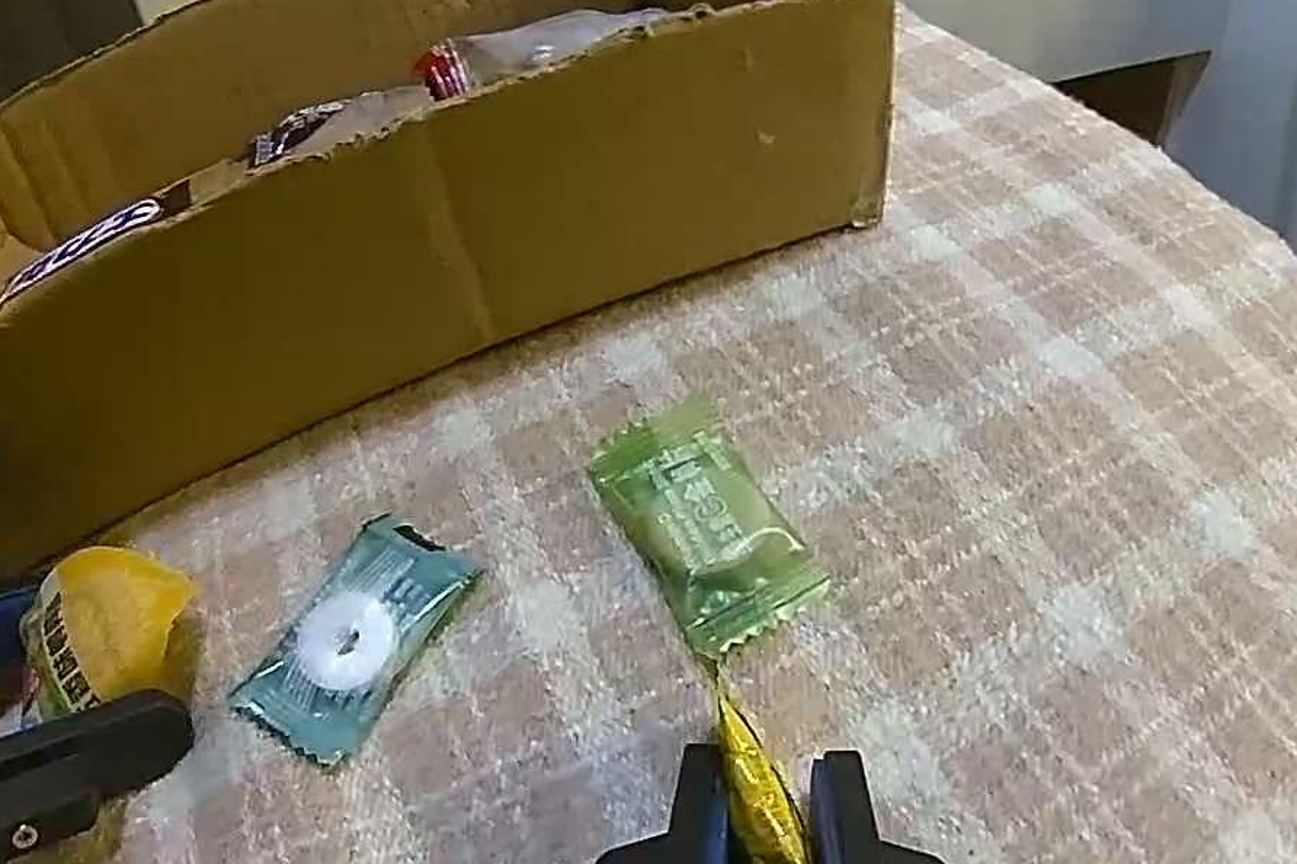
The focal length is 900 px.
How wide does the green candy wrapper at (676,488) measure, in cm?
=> 2.3 cm
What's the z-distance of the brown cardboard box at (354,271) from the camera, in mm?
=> 149 mm
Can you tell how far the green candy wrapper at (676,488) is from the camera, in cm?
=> 15.5 cm
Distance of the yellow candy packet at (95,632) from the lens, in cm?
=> 12.6 cm
